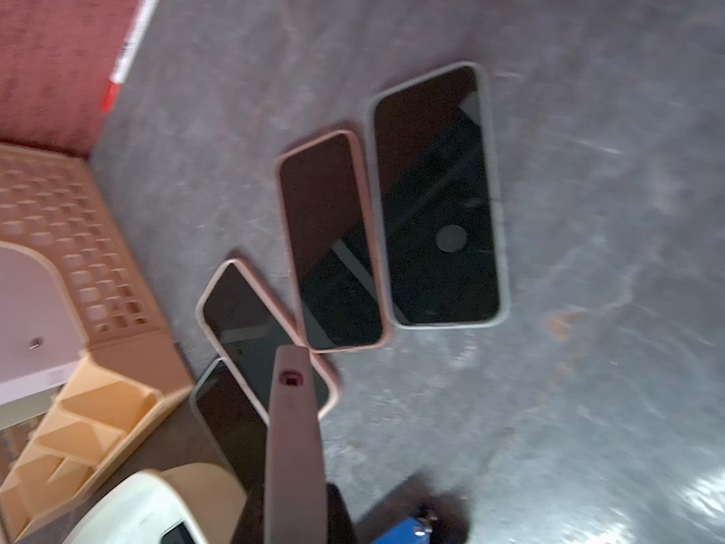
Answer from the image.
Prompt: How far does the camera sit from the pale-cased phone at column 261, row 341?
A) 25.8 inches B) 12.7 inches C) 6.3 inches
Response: B

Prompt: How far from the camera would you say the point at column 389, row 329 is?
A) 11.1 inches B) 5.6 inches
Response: A

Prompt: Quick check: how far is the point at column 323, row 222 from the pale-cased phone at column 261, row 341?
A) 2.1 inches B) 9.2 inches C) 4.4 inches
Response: C

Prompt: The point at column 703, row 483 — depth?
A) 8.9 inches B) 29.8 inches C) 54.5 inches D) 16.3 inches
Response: A

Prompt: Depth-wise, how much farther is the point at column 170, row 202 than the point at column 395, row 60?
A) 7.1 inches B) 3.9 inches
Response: B

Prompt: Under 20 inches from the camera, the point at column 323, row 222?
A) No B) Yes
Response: B

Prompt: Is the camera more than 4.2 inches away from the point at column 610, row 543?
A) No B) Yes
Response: B

